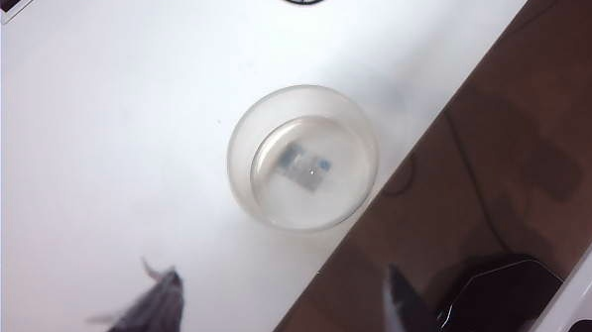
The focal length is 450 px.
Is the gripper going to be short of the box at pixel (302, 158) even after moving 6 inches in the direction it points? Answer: Yes.
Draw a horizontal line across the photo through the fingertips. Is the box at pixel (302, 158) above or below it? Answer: Above.
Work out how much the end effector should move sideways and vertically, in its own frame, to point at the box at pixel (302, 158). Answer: 0.8 inches left, then 9.1 inches down.
